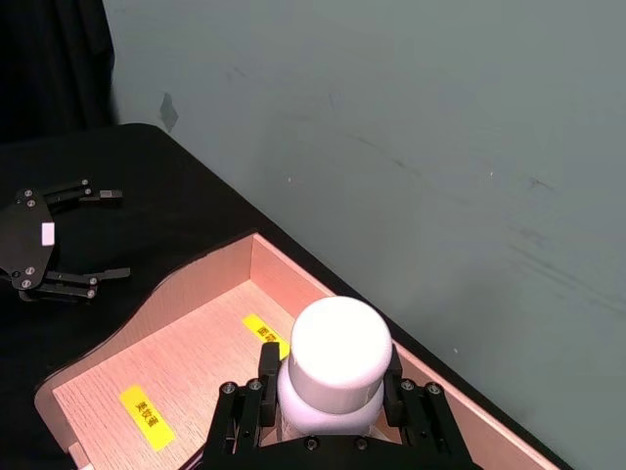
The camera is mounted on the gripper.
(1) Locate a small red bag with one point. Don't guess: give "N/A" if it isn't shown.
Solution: N/A
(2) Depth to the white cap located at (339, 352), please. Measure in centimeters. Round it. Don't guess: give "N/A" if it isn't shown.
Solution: 12 centimetres
